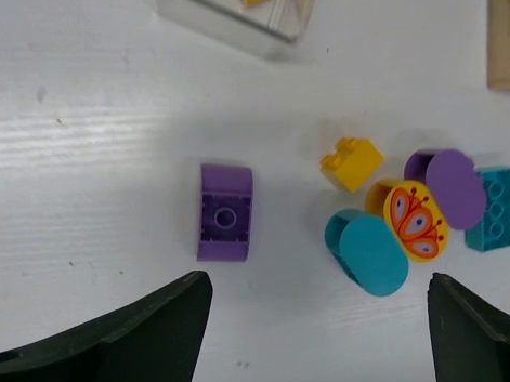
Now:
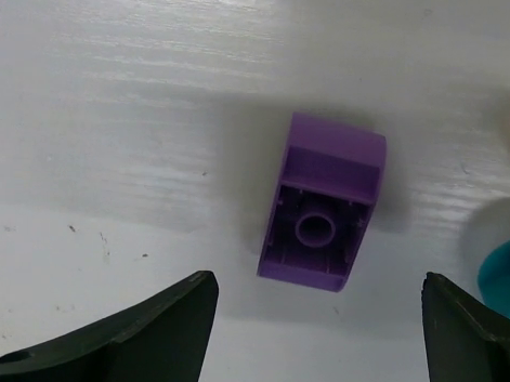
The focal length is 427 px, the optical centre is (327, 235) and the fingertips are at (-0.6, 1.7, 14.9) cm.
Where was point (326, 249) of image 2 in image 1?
[233, 229]
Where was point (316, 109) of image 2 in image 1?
[212, 161]
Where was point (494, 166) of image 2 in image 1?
[310, 175]
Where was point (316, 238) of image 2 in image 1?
[227, 223]
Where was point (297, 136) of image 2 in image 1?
[205, 171]
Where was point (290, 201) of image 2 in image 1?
[209, 204]
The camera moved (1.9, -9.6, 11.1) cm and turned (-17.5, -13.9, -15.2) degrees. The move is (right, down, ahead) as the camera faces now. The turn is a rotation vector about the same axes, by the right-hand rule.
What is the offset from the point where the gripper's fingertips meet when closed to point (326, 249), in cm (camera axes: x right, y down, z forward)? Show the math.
Match in image 1: (233, 229)
Lens distortion: small
Without the rotation = (233, 229) rotated by (17.5, 13.9, 15.2) degrees = (358, 84)
Shift in y = 84 - 249 = -165 px
Pixels from centre = 84 - 235 = -151 px
Depth = (focal length * move down - pixels from centre * move ahead) / shift = (427 * (-9.6) - (-151) * 11.1) / (-165) = (-4099.2 - (-1676.1)) / (-165) = -2423.1 / (-165) = 14.7 cm
Right of the camera = (x - centre x) * depth / focal length = (326 - 327) * 14.7 / 427 = 0.0 cm
Down from the camera = (y - centre y) * depth / focal length = (249 - 235) * 14.7 / 427 = 0.5 cm
From the fingertips = (right, down, depth) - fingertips = (0.0, 0.5, 14.7) - (-0.6, 1.7, 14.9) = (0.6, -1.2, -0.2) cm
If I closed now, would that point be between the fingertips? maybe
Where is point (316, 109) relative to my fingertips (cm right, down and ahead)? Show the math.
Match in image 1: (212, 161)
Lens distortion: small
Without the rotation = (212, 161) rotated by (17.5, 13.9, 15.2) degrees = (354, 3)
Shift in y = 3 - 109 = -106 px
Pixels from centre = 3 - 235 = -232 px
Depth = (focal length * move down - pixels from centre * move ahead) / shift = (427 * (-9.6) - (-232) * 11.1) / (-106) = (-4099.2 - (-2575.2)) / (-106) = -1524 / (-106) = 14.4 cm
Right of the camera = (x - centre x) * depth / focal length = (316 - 327) * 14.4 / 427 = -0.4 cm
Down from the camera = (y - centre y) * depth / focal length = (109 - 235) * 14.4 / 427 = -4.2 cm
From the fingertips = (right, down, depth) - fingertips = (-0.4, -4.2, 14.4) - (-0.6, 1.7, 14.9) = (0.2, -5.9, -0.5) cm
If I closed now, would that point be between the fingertips? no
